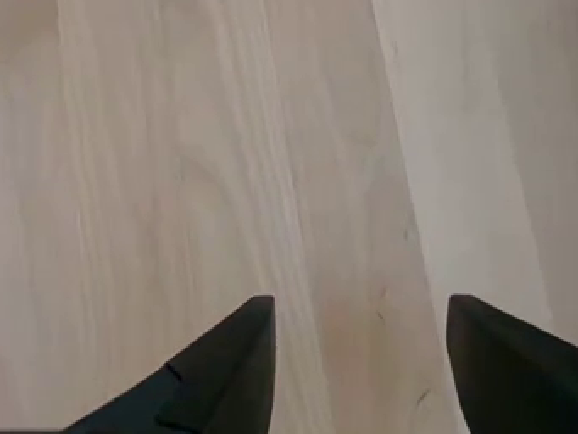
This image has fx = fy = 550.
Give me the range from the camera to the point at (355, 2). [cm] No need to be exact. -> 24 cm.
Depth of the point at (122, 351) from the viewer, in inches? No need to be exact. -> 9 in.
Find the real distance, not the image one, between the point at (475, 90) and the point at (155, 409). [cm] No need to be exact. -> 21 cm.
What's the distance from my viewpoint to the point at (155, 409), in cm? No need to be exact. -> 6 cm.
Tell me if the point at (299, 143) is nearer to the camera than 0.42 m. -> Yes.
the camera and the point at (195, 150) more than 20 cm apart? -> Yes.
